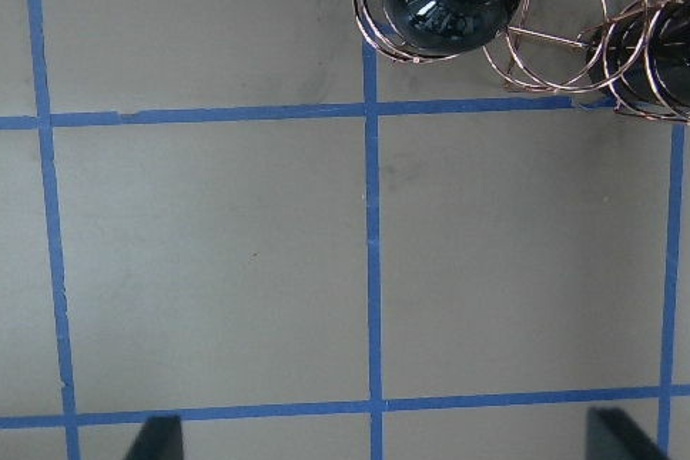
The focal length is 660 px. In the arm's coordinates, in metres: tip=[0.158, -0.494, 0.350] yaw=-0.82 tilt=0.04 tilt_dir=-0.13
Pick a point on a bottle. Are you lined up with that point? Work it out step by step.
Bottle: pixel (449, 4)
Spot straight below the gripper: (332, 219)
Error right in the image ≈ 0.053 m
Error up in the image ≈ 0.128 m
Image right, in the arm's axes = (cos(yaw), sin(yaw)) = (cos(-0.82), sin(-0.82)) = (0.682, -0.731)
Image up, in the arm's axes = (-sin(yaw), cos(yaw)) = (0.731, 0.682)
Move = error right × image right + error up × image up = 0.053 × (0.682, -0.731) + 0.128 × (0.731, 0.682) = (0.130, 0.049) m
Goal = tip + move = (0.158, -0.494) + (0.130, 0.049) = (0.288, -0.445) m
Distance to move = √(0.130² + 0.049²) = 0.139 m
Lined up (within 0.02 m)? 0.139 ≥ 0.02, so no
